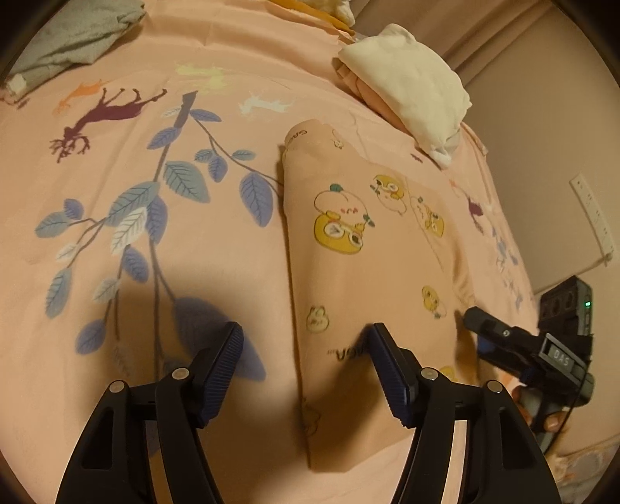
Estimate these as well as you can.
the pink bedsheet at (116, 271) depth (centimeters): 9
